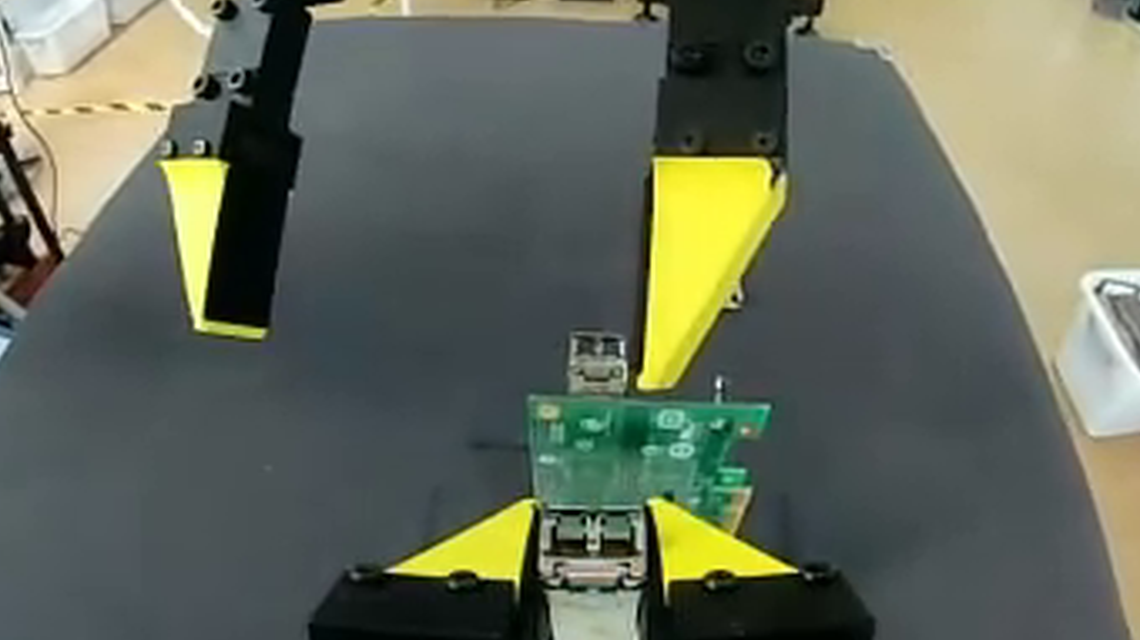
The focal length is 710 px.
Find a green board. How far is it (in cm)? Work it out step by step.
Pixel: (601, 450)
Endpoints: (532, 455), (736, 465)
Size in the image = √((736 - 532)² + (465 - 455)²) = 204 px
Physical size ≈ 6.1 cm
Depth = focal length × physical size / size in the image = 710 × 6.1 / 204 = 21.2 cm
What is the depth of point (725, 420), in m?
0.189
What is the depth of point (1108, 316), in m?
1.183
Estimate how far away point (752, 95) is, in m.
0.106
